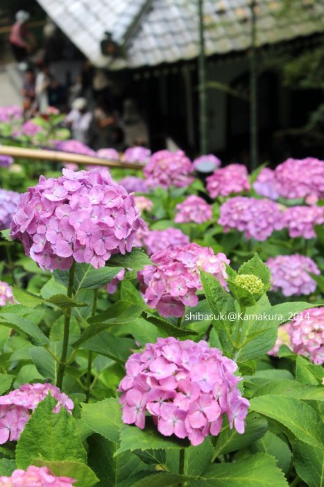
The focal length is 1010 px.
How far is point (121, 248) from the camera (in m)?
1.294
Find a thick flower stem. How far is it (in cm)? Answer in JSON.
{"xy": [66, 330], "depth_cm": 133.1}
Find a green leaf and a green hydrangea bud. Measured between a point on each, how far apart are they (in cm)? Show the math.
Green leaf: at (49, 437), depth ≈ 112.3 cm
Green hydrangea bud: at (250, 283), depth ≈ 126.9 cm
Gap across the image ≈ 28.8 cm
Depth gap = 126.9 - 112.3 = 14.6 cm
Straight-line distance = √(gap across the image² + depth gap²) = √(28.8² + 14.6²) = 32.3 cm
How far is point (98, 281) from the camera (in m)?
1.385
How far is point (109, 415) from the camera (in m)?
1.208
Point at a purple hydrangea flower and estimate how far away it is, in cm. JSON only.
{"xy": [76, 220], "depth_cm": 127.2}
